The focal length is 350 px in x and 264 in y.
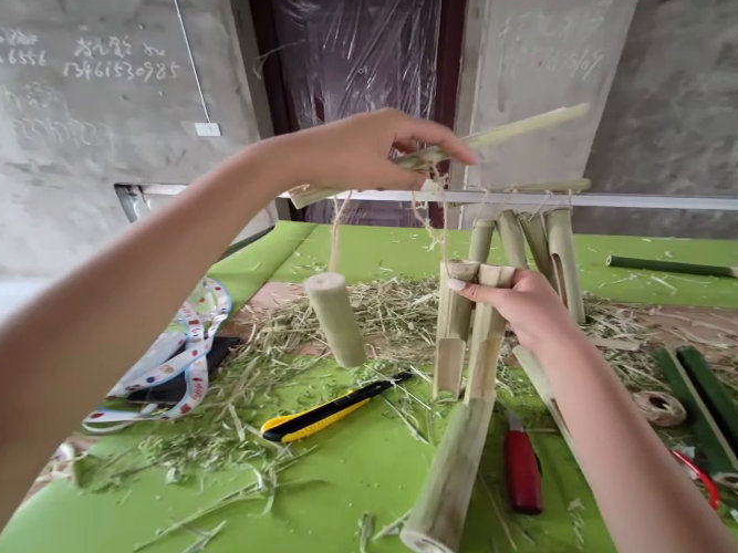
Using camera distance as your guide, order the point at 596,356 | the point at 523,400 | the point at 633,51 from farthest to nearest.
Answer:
the point at 633,51
the point at 523,400
the point at 596,356

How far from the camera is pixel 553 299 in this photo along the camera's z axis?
0.274m

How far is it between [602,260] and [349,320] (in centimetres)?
90.3

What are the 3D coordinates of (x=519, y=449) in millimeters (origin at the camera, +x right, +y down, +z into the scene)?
(151, 232, 333)

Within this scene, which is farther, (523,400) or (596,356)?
(523,400)

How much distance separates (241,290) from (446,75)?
1696 mm

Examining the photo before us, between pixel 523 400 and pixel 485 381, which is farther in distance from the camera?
pixel 523 400

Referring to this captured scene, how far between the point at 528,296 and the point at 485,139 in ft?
0.549

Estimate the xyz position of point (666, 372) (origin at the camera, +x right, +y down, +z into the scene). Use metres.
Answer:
(0.412, 0.176, 0.446)

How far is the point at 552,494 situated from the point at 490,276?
272 millimetres

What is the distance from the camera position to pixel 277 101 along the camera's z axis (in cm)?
192.9

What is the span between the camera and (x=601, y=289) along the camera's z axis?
2.474 ft

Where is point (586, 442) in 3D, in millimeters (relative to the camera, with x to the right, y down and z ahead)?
(162, 165, 244)

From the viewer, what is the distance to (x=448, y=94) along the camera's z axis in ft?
5.540

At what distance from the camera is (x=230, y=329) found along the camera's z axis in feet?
2.063

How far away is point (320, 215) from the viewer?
7.402 feet

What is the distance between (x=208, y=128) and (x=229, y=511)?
2.140m

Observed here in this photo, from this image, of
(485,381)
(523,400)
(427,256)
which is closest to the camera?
(485,381)

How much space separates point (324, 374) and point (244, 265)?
0.572 meters

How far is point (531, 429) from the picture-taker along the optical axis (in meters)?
0.371

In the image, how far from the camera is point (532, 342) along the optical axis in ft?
0.908

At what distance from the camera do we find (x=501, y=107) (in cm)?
145.4
